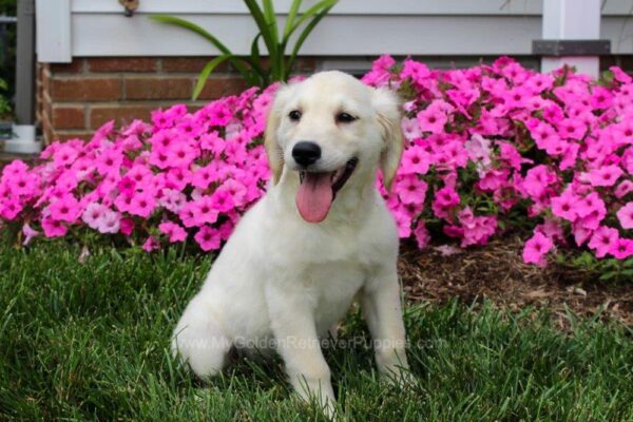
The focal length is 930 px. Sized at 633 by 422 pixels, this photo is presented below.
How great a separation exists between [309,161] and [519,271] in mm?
1745

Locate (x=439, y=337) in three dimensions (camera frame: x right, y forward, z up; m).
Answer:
(0.43, 3.29, -0.45)

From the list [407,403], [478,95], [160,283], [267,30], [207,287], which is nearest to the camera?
[407,403]

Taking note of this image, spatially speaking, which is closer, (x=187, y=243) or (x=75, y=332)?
(x=75, y=332)

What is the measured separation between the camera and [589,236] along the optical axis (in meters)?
3.95

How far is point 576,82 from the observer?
4723 millimetres

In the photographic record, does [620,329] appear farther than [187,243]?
No

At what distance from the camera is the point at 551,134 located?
428 centimetres

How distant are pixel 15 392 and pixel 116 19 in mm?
3461

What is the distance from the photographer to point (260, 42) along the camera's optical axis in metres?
6.09

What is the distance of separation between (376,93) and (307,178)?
1.13 feet

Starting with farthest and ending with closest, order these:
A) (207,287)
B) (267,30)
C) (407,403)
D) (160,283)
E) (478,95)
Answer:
(267,30), (478,95), (160,283), (207,287), (407,403)

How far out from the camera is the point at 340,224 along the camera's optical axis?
111 inches

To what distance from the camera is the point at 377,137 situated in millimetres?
2758

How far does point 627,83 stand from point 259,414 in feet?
10.0

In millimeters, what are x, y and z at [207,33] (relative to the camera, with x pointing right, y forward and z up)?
(-687, 5852, 1118)

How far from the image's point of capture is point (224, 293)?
306 cm

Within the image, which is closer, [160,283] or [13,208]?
[160,283]

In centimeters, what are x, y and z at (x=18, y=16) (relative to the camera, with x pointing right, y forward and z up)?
(-239, 746, 156)

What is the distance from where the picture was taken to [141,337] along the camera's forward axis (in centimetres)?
328

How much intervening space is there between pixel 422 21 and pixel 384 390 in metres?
3.95

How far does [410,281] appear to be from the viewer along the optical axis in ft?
13.3

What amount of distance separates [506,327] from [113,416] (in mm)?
1373
